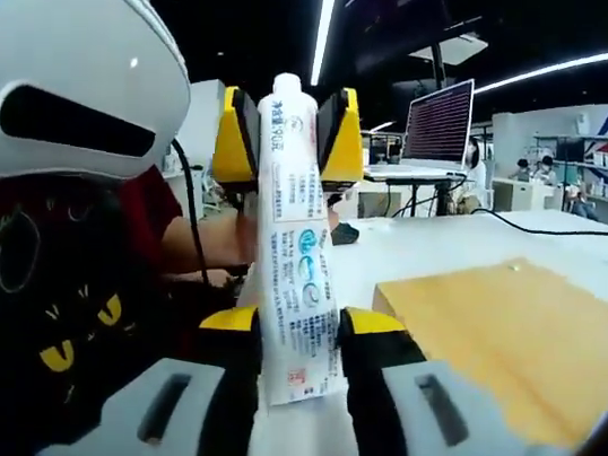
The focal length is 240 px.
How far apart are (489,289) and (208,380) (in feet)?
0.759

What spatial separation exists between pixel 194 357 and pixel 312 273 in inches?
2.34

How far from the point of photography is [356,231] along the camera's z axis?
41.5 cm

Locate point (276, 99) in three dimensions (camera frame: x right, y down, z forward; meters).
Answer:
(-0.014, -0.066, 0.109)

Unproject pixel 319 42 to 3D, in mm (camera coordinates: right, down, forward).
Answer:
(238, -2571, 2580)

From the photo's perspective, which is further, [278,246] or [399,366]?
[278,246]

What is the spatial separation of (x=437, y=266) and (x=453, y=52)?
3.562 meters

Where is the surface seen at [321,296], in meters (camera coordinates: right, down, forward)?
(0.008, 0.030, 0.103)

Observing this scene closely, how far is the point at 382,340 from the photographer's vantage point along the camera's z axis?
84mm

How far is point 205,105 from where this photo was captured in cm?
349.4

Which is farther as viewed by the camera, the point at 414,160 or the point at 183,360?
the point at 414,160

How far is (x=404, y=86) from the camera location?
5.935 feet

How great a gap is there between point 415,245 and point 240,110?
367mm

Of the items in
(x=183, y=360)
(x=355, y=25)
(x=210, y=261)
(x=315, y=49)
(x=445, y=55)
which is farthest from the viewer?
(x=315, y=49)

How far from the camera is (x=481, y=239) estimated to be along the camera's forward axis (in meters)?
0.373

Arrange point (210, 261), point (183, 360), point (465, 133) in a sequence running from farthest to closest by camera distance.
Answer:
point (465, 133) > point (210, 261) > point (183, 360)

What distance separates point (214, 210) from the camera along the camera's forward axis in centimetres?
390.6

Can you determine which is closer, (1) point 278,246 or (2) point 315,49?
(1) point 278,246

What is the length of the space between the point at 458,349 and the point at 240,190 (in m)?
0.162

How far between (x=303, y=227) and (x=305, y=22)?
3490mm

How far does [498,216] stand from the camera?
1.712 feet

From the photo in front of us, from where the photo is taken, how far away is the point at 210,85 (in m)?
3.407

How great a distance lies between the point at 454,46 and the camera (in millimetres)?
1956
